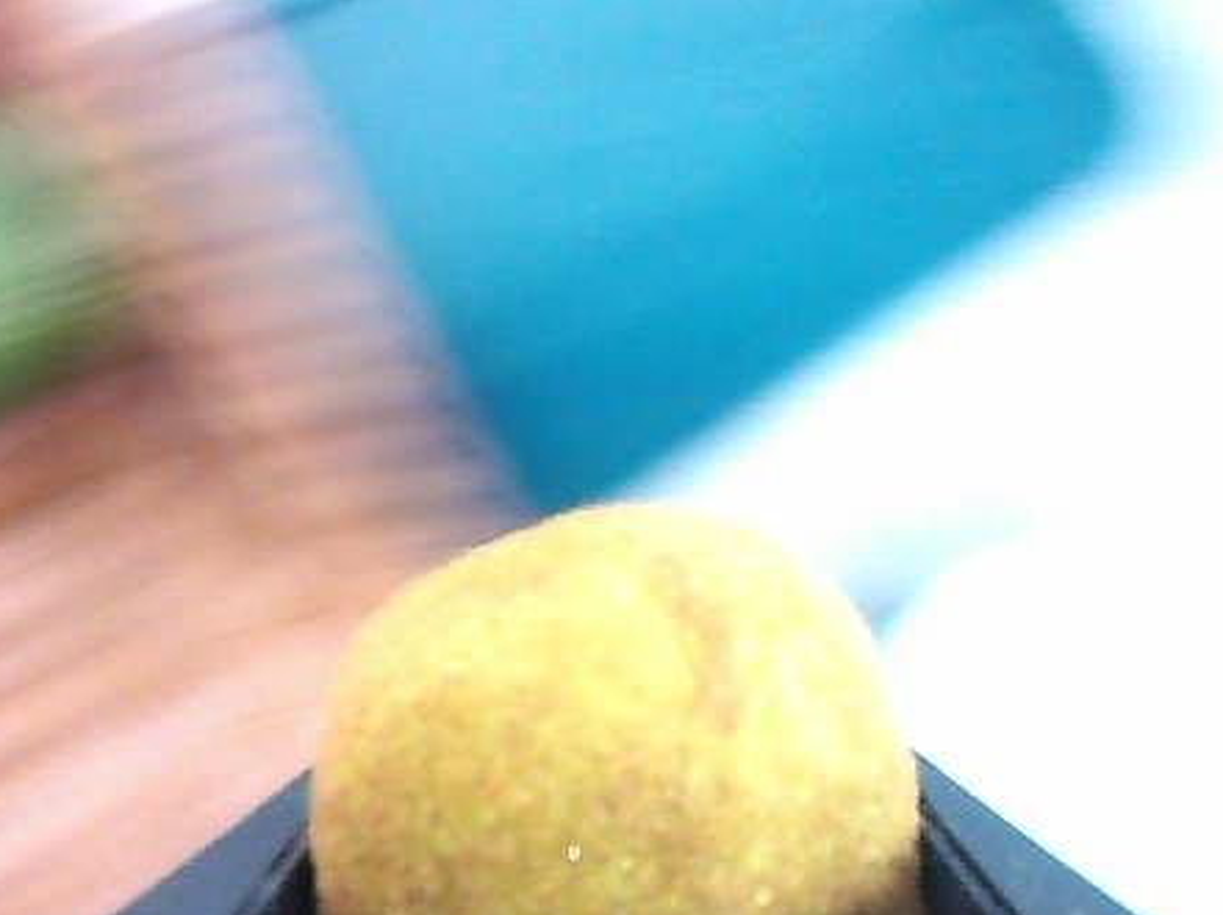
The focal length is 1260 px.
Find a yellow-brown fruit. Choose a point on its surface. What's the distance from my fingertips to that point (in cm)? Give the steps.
Where the fingertips would meet: at (635, 789), depth: about 12.3 cm
Yellow-brown fruit: at (622, 819), depth: about 8.5 cm
Forward = object depth - fingertip depth = 8.5 - 12.3 = -3.8 cm
Right of the fingertips: about -0.1 cm
Down from the fingertips: about -0.7 cm
Straight-line distance = sqrt(forward^2 + right^2 + down^2) = sqrt((-3.8)^2 + (-0.1)^2 + (-0.7)^2) = 3.9 cm
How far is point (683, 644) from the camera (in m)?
0.092
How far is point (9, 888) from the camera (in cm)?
26.1
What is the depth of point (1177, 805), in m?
0.332
